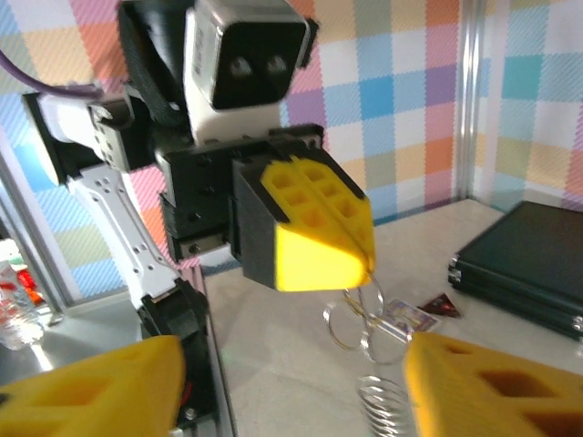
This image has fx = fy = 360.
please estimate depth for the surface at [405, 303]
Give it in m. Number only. 0.581
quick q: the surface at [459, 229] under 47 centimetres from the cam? no
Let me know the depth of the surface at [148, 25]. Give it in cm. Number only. 19.8
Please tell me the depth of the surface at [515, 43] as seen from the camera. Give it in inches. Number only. 29.7
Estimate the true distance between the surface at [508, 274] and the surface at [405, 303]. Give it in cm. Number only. 15.6
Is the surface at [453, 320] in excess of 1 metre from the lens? no
